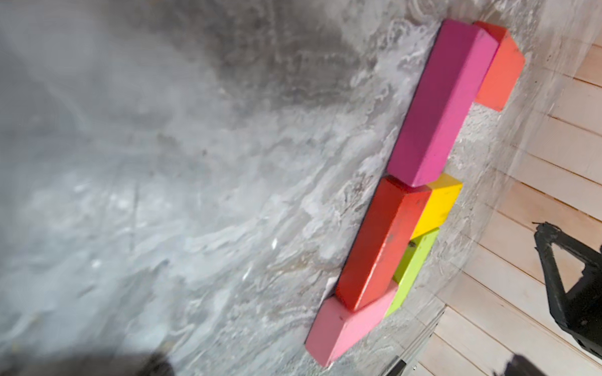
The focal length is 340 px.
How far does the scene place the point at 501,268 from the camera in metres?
0.62

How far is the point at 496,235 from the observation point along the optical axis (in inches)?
24.27

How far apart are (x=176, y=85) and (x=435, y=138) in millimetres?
98

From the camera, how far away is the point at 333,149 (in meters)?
0.11

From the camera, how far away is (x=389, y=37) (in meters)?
0.10

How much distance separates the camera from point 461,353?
682 mm

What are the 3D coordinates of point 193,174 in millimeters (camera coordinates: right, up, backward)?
(-22, 3, -76)

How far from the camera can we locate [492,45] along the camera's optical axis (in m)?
0.12

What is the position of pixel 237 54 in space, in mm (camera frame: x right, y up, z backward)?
(-12, 25, -69)

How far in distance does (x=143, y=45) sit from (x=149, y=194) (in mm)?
27

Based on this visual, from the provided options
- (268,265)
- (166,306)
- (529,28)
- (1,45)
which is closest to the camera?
(1,45)

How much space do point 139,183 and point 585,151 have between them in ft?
2.26

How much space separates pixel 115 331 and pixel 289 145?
0.06 meters

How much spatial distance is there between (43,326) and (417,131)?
0.12 m

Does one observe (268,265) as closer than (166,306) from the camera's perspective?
No

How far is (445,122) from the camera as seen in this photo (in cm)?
12.6

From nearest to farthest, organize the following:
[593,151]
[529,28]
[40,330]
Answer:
[40,330] → [529,28] → [593,151]

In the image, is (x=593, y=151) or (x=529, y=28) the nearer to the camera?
(x=529, y=28)

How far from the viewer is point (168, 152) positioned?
0.227 ft

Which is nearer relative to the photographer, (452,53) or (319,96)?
(319,96)

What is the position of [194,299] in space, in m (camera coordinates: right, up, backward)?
(-0.028, -0.028, -0.095)

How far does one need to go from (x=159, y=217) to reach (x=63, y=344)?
1.15 inches

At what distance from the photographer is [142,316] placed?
85 mm
